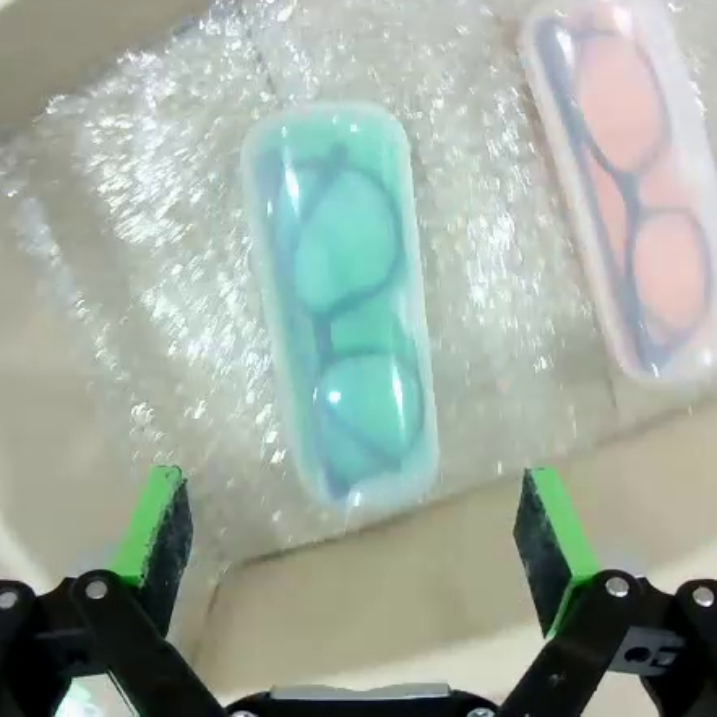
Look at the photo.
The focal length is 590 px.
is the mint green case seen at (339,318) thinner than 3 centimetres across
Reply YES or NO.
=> NO
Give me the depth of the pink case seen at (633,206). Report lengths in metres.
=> The depth is 0.204 metres.
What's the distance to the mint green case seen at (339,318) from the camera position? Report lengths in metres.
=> Estimated at 0.220 metres.
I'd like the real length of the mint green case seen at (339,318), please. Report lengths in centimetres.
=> About 16.5 centimetres, I think.
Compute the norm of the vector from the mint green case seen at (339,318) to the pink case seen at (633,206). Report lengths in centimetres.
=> About 12.0 centimetres apart.
